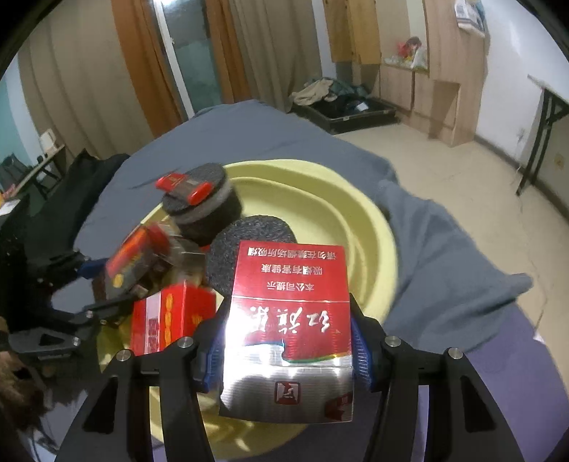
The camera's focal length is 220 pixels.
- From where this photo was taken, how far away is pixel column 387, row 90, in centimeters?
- Approx. 144.5 centimeters.
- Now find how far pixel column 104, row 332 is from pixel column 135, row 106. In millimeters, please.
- Approx. 1702 millimeters.
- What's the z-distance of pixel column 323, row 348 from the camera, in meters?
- Approx. 0.086 meters.
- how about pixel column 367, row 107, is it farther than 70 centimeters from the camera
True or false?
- True.
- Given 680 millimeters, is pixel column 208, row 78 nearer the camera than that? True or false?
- False.
